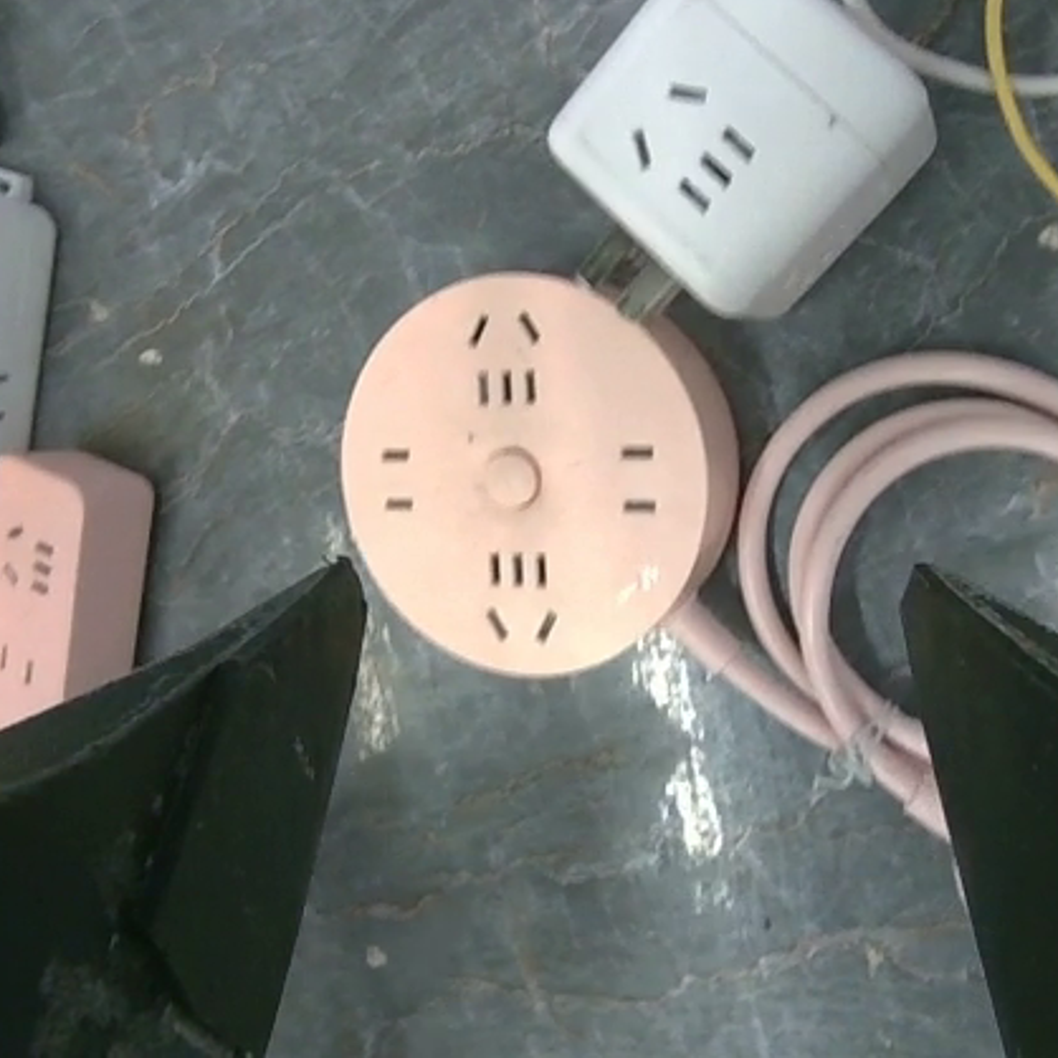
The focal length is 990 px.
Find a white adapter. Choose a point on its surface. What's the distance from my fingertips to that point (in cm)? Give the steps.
Where the fingertips would meet: pixel (633, 591), depth ~ 14.9 cm
White adapter: pixel (742, 132), depth ~ 18.9 cm
Forward = object depth - fingertip depth = 18.9 - 14.9 = 4.0 cm
Right of the fingertips ~ 2.0 cm
Down from the fingertips ~ -8.2 cm
Distance = sqrt(forward**2 + right**2 + down**2) = sqrt(4.0**2 + 2.0**2 + (-8.2)**2) = 9.3 cm
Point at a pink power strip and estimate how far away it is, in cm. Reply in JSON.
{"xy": [69, 515], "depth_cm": 29.1}
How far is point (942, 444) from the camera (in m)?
0.225
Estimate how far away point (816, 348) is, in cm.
24.5
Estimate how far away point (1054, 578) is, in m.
0.233
